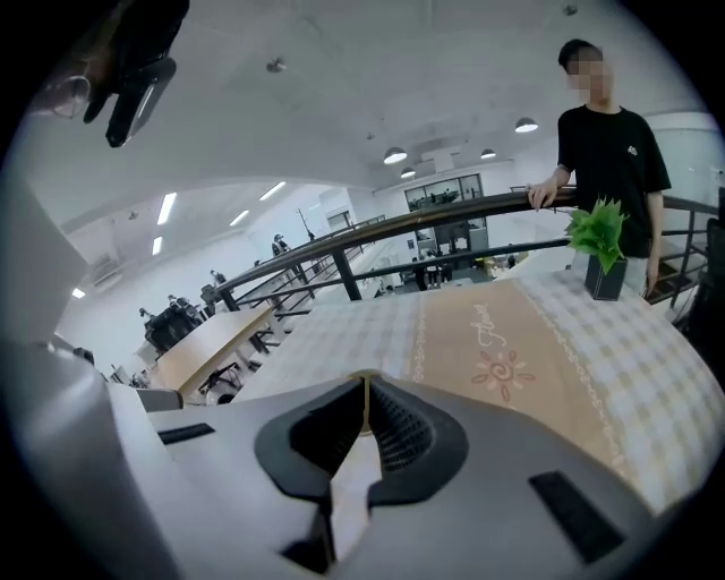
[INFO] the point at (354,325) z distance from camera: 54cm
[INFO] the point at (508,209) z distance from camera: 52cm
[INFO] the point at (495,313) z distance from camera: 38cm
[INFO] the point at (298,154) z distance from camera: 242cm
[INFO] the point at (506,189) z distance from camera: 413cm
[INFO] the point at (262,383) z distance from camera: 41cm
